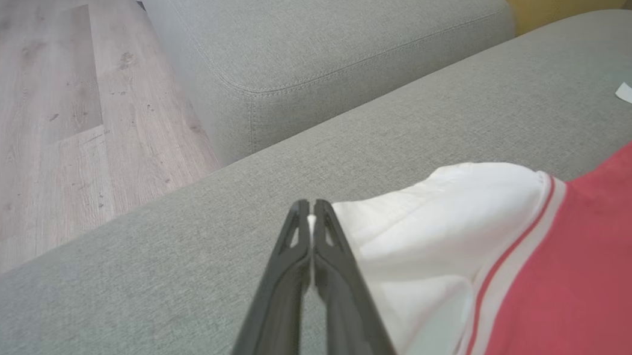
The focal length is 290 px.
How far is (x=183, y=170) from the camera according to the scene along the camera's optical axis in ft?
2.405

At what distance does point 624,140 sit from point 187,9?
62.6 cm

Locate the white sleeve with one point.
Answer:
(436, 215)

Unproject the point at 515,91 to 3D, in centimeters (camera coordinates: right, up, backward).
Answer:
(18.9, 8.2, -27.8)

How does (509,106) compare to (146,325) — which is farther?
(509,106)

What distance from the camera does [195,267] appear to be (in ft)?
0.598

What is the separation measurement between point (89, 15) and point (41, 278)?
1.787 m

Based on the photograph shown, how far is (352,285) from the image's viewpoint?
0.070 meters

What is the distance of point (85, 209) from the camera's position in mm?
670

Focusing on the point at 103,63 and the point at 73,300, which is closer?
the point at 73,300

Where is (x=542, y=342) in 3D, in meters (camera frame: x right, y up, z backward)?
(0.109, -0.080, -0.137)

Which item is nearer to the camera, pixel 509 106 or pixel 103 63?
pixel 509 106

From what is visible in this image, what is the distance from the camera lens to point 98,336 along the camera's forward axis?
157 millimetres

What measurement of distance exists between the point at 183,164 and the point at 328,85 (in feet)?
1.673

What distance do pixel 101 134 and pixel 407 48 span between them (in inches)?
34.12

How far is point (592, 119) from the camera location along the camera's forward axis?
23.9 cm

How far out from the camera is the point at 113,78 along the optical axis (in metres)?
1.027

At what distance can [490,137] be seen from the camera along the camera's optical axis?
234mm
